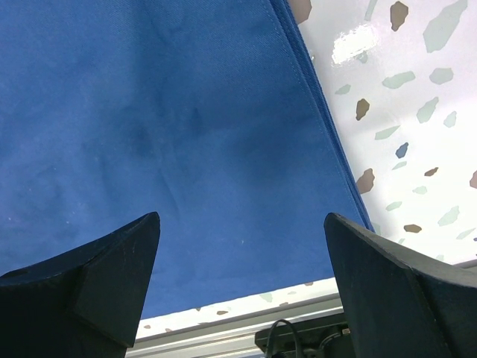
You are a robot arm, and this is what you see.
(1) How far sideways must you move the gripper to be aligned with the blue cloth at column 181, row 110? A rough figure will do. Tell me briefly.
Solution: Maybe 0.03 m to the left.
(2) What's the approach distance from the fingertips to the blue cloth? A rough figure will do. Tell me briefly.
Solution: Roughly 0.06 m ahead of the tips.
